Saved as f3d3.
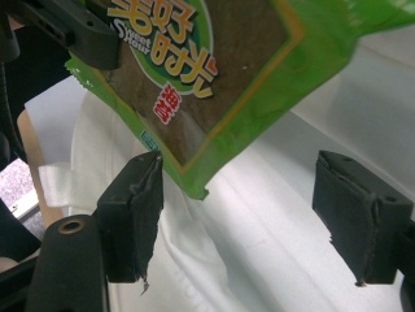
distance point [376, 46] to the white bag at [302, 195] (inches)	5
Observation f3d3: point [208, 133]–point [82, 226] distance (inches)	2
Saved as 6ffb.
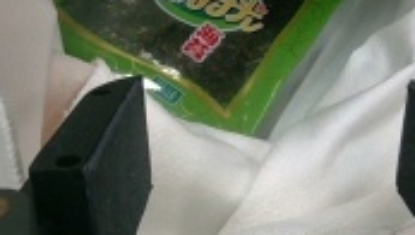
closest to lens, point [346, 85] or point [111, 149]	point [111, 149]
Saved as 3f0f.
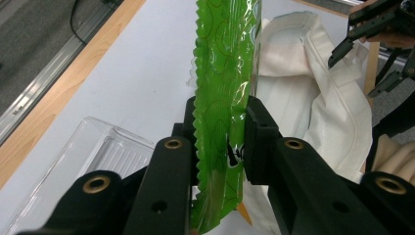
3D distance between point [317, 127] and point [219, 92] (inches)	12
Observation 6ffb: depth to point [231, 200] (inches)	6
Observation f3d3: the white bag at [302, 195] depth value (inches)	9
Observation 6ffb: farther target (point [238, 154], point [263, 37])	point [263, 37]
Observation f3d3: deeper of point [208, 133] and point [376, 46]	point [376, 46]
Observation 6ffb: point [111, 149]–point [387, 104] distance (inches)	5
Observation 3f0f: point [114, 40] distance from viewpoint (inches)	17
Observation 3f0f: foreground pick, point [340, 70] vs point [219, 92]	point [219, 92]
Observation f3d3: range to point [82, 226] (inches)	3
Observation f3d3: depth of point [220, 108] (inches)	4
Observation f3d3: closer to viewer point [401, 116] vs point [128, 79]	point [128, 79]
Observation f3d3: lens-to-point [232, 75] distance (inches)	3
